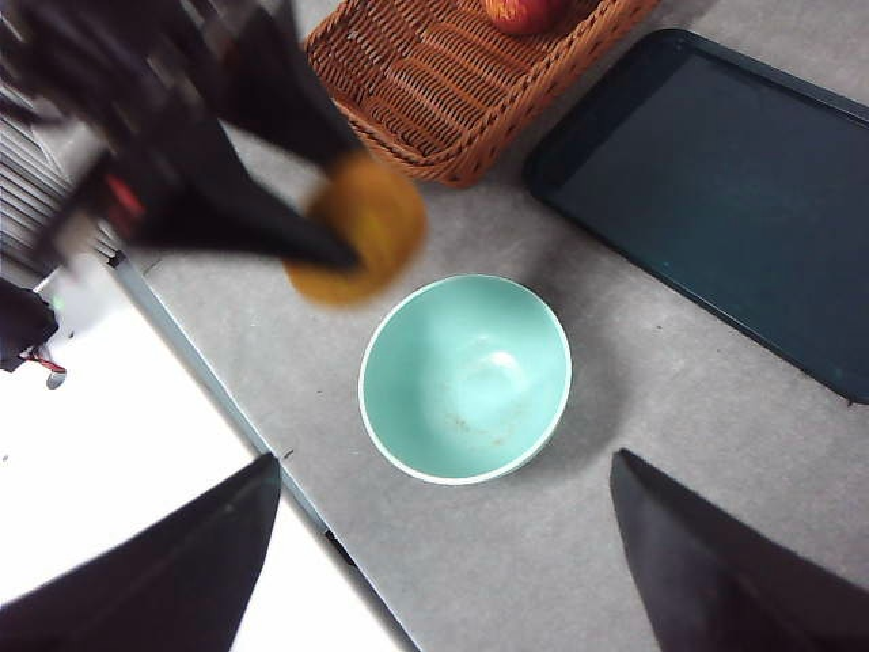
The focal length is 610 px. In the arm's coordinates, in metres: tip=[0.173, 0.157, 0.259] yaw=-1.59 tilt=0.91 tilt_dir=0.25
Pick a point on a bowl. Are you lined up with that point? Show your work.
Bowl: at (463, 379)
Spot straight below the gripper: (589, 585)
Gap right in the picture ≈ -0.064 m
Gap up in the picture ≈ 0.120 m
Picture right, in the arm's axes = (cos(yaw), sin(yaw)) = (cos(-1.59), sin(-1.59)) = (-0.019, -1.000)
Picture up, in the arm's axes = (-sin(yaw), cos(yaw)) = (1.000, -0.019)
Move = gap right × picture right + gap up × picture up = -0.064 × (-0.019, -1.000) + 0.120 × (1.000, -0.019) = (0.121, 0.062) m
New position = tip + move = (0.173, 0.157) + (0.121, 0.062) = (0.294, 0.219) m
Distance to move = √(0.121² + 0.062²) = 0.136 m
Lined up (within 0.02 m)? 0.136 ≥ 0.02, so no
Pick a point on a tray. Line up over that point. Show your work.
Tray: at (720, 190)
Spot straight below the gripper: (589, 585)
Gap right in the picture ≈ 0.106 m
Gap up in the picture ≈ 0.225 m
Picture right, in the arm's axes = (cos(yaw), sin(yaw)) = (cos(-1.59), sin(-1.59)) = (-0.019, -1.000)
Picture up, in the arm's axes = (-sin(yaw), cos(yaw)) = (1.000, -0.019)
Move = gap right × picture right + gap up × picture up = 0.106 × (-0.019, -1.000) + 0.225 × (1.000, -0.019) = (0.223, -0.110) m
New position = tip + move = (0.173, 0.157) + (0.223, -0.110) = (0.396, 0.047) m
Distance to move = √(0.223² + (-0.110)²) = 0.249 m
Lined up before the move (within 0.02 m)? 0.249 ≥ 0.02, so no
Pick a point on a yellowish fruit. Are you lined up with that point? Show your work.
Yellowish fruit: at (356, 232)
Spot straight below the gripper: (589, 585)
Gap right in the picture ≈ -0.049 m
Gap up in the picture ≈ 0.099 m
Picture right, in the arm's axes = (cos(yaw), sin(yaw)) = (cos(-1.59), sin(-1.59)) = (-0.019, -1.000)
Picture up, in the arm's axes = (-sin(yaw), cos(yaw)) = (1.000, -0.019)
Move = gap right × picture right + gap up × picture up = -0.049 × (-0.019, -1.000) + 0.099 × (1.000, -0.019) = (0.100, 0.047) m
New position = tip + move = (0.173, 0.157) + (0.100, 0.047) = (0.273, 0.204) m
Distance to move = √(0.100² + 0.047²) = 0.110 m
Lined up (within 0.02 m)? 0.110 ≥ 0.02, so no
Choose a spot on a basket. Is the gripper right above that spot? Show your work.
Basket: at (436, 83)
Spot straight below the gripper: (589, 585)
Gap right in the picture ≈ -0.077 m
Gap up in the picture ≈ 0.365 m
Picture right, in the arm's axes = (cos(yaw), sin(yaw)) = (cos(-1.59), sin(-1.59)) = (-0.019, -1.000)
Picture up, in the arm's axes = (-sin(yaw), cos(yaw)) = (1.000, -0.019)
Move = gap right × picture right + gap up × picture up = -0.077 × (-0.019, -1.000) + 0.365 × (1.000, -0.019) = (0.366, 0.070) m
New position = tip + move = (0.173, 0.157) + (0.366, 0.070) = (0.539, 0.227) m
Distance to move = √(0.366² + 0.070²) = 0.373 m
Lined up (within 0.02 m)? 0.373 ≥ 0.02, so no
